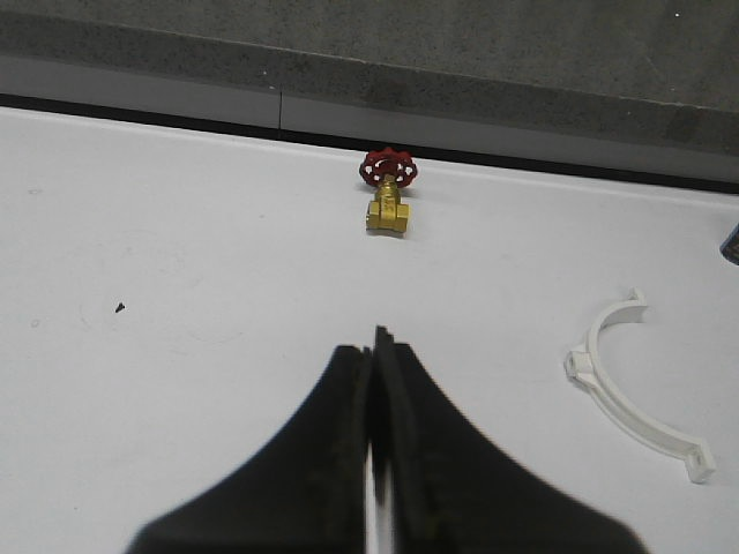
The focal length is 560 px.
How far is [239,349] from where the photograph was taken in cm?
38.5

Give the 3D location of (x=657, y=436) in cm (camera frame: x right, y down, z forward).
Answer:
(18.5, 12.0, 36.8)

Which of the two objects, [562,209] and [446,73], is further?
[562,209]

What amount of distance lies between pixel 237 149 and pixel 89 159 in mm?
129

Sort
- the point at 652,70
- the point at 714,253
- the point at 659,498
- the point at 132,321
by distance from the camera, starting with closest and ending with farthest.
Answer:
the point at 659,498
the point at 132,321
the point at 714,253
the point at 652,70

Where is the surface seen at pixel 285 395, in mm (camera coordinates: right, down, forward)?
(-55, 93, 365)

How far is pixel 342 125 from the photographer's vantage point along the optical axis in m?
0.564

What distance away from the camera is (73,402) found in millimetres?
342

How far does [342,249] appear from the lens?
18.50 inches

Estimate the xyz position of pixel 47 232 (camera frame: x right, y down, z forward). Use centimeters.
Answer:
(-24.7, -1.4, 43.8)

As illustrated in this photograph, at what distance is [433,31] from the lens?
0.571m

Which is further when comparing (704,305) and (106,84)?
(106,84)

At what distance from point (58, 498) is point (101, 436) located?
37 millimetres

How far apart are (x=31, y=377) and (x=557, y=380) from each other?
345 millimetres

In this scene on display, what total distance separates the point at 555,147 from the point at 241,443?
16.39 inches

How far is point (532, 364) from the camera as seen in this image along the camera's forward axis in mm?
411

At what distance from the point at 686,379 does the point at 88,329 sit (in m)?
0.424

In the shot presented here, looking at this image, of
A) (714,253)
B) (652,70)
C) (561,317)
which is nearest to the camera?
(561,317)

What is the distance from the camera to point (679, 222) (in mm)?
561

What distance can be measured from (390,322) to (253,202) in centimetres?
17.0

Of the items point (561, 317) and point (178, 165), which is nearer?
point (561, 317)

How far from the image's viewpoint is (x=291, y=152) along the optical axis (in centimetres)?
55.7

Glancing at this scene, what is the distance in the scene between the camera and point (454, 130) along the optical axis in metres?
0.564
